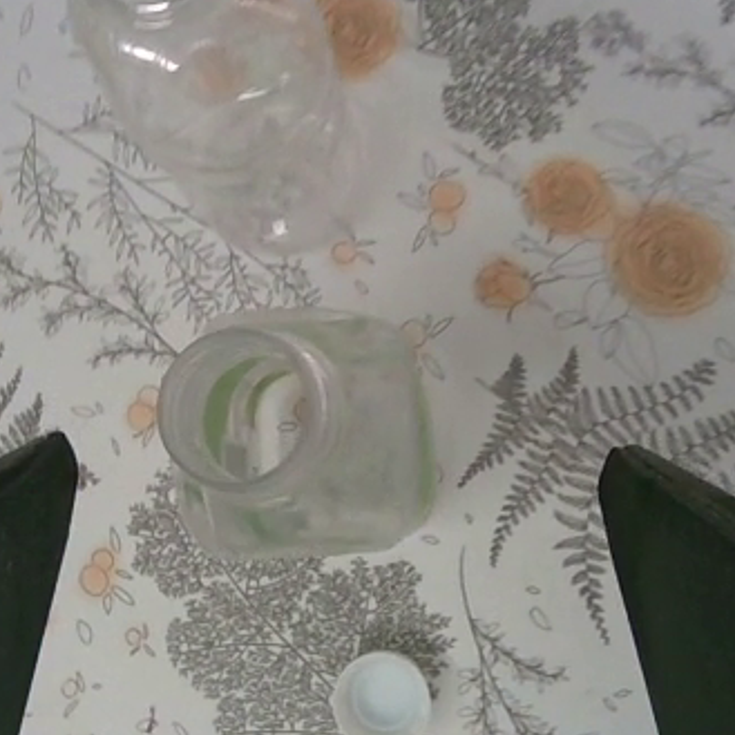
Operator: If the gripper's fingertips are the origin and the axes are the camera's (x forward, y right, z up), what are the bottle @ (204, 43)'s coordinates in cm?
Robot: [5.5, -3.1, 9.0]
